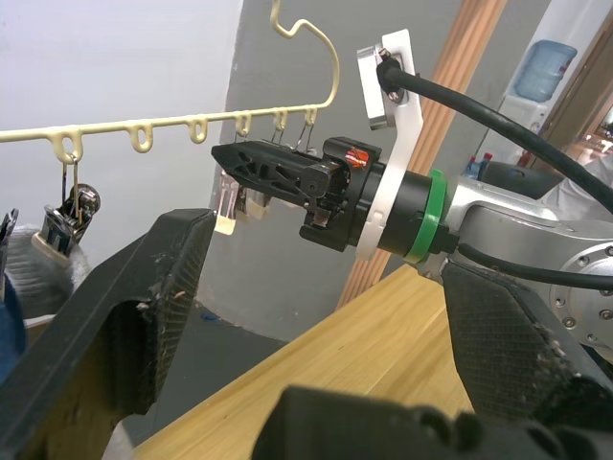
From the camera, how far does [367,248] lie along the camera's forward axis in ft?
0.708

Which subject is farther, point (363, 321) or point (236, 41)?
point (236, 41)

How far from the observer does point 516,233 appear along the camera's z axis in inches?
7.79

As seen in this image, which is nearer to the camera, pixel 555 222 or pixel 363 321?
pixel 555 222

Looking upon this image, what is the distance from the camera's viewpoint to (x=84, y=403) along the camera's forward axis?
6.1 centimetres

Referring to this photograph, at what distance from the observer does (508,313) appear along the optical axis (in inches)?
3.03

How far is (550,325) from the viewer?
70mm

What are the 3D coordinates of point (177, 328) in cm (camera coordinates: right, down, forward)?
(-2.6, 2.0, 7.5)

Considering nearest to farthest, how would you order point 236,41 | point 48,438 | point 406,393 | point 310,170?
point 48,438
point 310,170
point 406,393
point 236,41

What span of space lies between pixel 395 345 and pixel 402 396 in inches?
3.00

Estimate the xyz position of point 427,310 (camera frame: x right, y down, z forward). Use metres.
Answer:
(0.172, 0.117, 0.537)

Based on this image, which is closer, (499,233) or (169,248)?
(169,248)

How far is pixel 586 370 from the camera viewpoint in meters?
0.062

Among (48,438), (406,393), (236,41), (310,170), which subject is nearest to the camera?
(48,438)

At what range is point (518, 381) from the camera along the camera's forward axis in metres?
0.071

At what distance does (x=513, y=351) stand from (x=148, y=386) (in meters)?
0.070

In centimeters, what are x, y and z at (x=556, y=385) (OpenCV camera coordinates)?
(4.2, 2.6, 6.3)

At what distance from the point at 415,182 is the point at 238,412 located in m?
0.288

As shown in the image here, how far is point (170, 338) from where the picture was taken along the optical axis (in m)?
0.071

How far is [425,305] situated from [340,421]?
1.749 feet

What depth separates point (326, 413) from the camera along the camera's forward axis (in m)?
0.051

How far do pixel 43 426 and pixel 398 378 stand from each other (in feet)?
1.392

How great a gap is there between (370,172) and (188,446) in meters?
0.286
